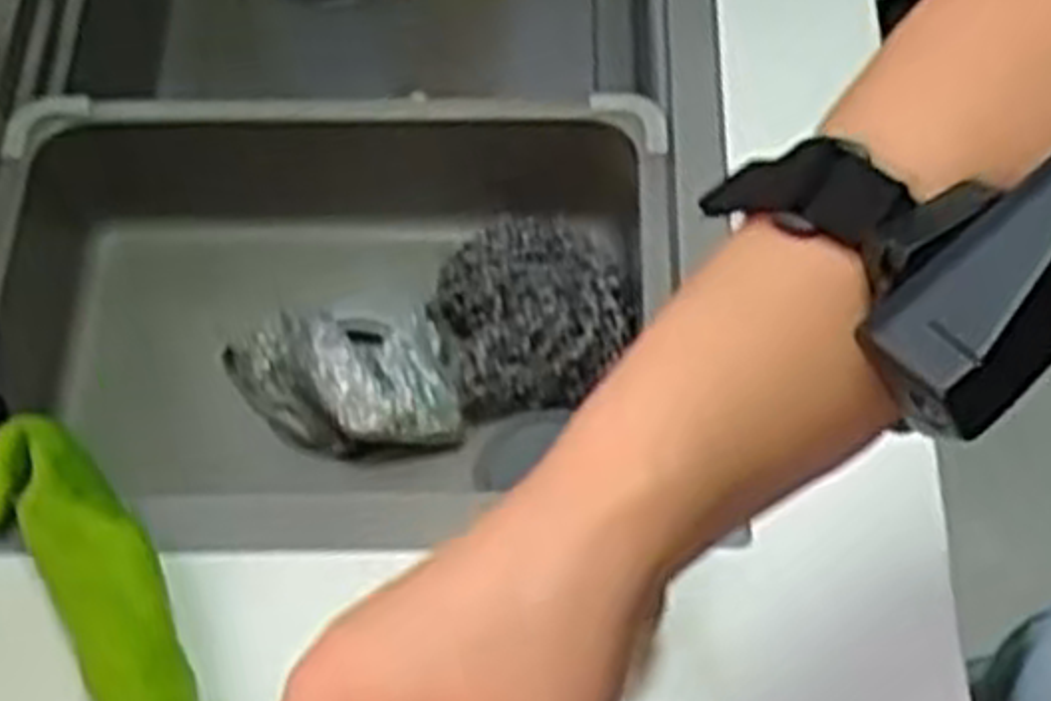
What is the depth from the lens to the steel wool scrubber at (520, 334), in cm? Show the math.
Edge pixels: (427, 318), (640, 318)
True span across the view ≈ 11.3 cm
Span in pixels = 640 - 427 = 213 px
Focal length ≈ 1490 px
Distance from the camera = focal length · true span / span in pixels = 1490 · 11.3 / 213 = 79.0 cm
